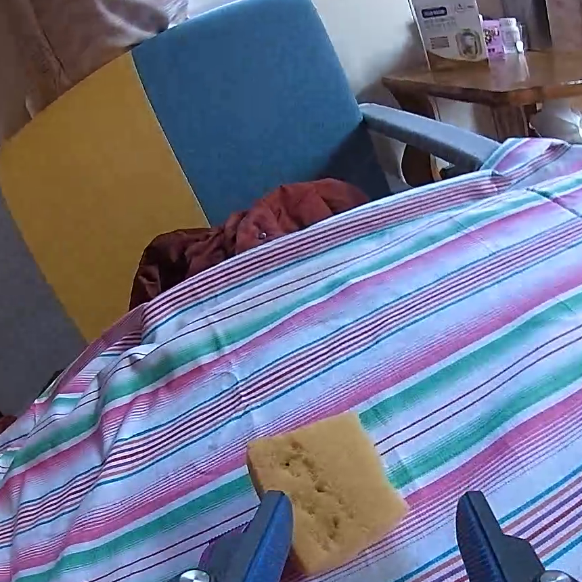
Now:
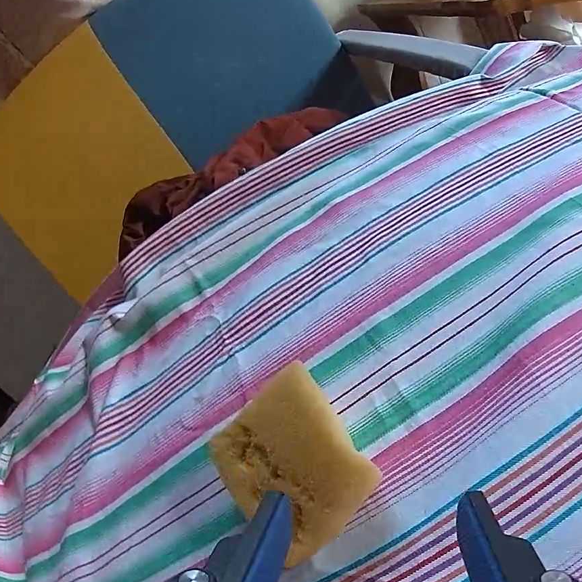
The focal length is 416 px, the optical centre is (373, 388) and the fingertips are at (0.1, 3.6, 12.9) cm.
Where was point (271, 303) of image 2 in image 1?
[287, 369]
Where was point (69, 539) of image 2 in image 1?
[65, 558]
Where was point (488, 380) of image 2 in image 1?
[477, 457]
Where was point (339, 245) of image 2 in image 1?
[353, 325]
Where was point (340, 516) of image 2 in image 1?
[340, 559]
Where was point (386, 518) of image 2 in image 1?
[381, 566]
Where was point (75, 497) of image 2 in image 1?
[76, 520]
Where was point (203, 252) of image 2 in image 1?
[225, 311]
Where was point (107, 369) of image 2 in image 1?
[120, 405]
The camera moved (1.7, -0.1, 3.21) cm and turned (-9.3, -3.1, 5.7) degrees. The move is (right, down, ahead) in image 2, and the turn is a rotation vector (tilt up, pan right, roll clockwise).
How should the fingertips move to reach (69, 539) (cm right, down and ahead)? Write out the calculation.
Same point in image 1: (65, 558)
Lens distortion: too large to triangulate
Estimated depth: about 22.6 cm
Right of the camera: about -21.9 cm
Down from the camera: about 10.9 cm
From the fingertips = (right, down, depth) - fingertips = (-21.9, 10.9, 22.6) - (0.1, 3.6, 12.9) = (-22.0, 7.3, 9.7) cm
Between the fingers? no
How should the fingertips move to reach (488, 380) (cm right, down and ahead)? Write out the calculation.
Same point in image 1: (477, 457)
Lens distortion: small
With the camera's turn undone = (477, 457) rotated by (9.3, 3.1, -5.7) degrees = (503, 378)
Shift in x = 503 - 488 = 15 px
Pixels from centre = 503 - 373 = 130 px
Depth = (focal length * move right - pixels from centre * move ahead) / shift = (416 * 1.7 - 130 * 3.21) / 15 = (707.2 - 417.3) / 15 = 289.9 / 15 = 19.3 cm
Right of the camera: about 5.5 cm
Down from the camera: about -0.4 cm
From the fingertips = (right, down, depth) - fingertips = (5.5, -0.4, 19.3) - (0.1, 3.6, 12.9) = (5.4, -4.0, 6.4) cm
Between the fingers? no
